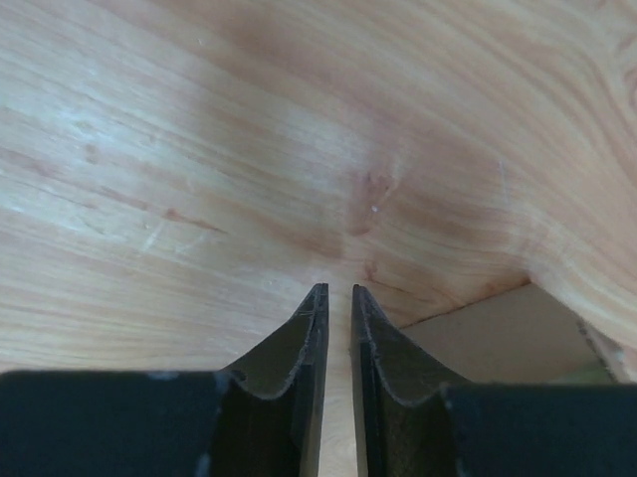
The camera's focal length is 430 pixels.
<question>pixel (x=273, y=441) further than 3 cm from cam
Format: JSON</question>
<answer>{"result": true}</answer>
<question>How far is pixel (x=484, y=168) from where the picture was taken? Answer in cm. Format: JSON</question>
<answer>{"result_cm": 16.1}</answer>
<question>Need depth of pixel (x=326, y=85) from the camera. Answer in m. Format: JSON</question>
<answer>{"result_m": 0.135}</answer>
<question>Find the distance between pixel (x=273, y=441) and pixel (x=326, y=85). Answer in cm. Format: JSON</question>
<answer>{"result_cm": 11.2}</answer>
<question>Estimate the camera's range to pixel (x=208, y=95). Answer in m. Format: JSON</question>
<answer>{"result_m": 0.129}</answer>
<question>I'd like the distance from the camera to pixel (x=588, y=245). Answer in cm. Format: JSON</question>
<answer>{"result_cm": 19.1}</answer>
